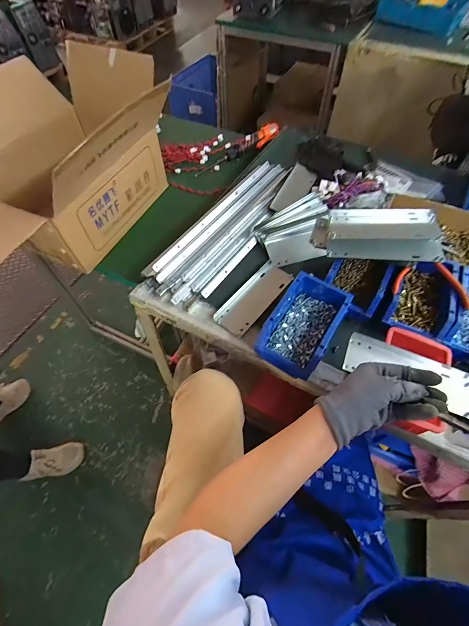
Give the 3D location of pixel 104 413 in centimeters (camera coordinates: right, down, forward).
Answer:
(-52.2, 40.4, 121.7)

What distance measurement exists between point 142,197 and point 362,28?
1.461 meters

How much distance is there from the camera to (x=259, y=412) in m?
0.827

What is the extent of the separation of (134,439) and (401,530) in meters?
0.982

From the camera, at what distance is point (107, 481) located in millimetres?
1080

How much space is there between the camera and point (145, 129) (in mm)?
688

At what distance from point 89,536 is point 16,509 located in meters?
0.281

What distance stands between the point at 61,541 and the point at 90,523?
0.098m

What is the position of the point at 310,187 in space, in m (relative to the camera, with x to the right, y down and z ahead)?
(0.191, -0.318, 0.766)

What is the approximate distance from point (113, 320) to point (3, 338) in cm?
66.0

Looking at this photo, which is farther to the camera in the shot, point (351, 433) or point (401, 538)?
point (401, 538)

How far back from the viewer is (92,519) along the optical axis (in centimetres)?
102.4

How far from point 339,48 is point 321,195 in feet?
4.197

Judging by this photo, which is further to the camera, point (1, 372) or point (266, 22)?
point (266, 22)

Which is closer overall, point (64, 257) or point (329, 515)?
point (329, 515)

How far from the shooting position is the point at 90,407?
4.024 ft

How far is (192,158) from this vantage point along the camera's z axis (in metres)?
0.952

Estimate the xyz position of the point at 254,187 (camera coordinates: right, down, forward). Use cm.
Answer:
(5.0, -31.5, 76.0)

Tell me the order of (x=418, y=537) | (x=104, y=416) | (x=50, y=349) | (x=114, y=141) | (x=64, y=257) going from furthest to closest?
1. (x=50, y=349)
2. (x=104, y=416)
3. (x=418, y=537)
4. (x=64, y=257)
5. (x=114, y=141)

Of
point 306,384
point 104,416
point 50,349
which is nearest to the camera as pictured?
point 306,384

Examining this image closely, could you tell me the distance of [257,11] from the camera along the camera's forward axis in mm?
1497

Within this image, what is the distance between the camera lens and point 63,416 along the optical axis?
47.55 inches

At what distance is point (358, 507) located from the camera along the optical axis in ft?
1.710
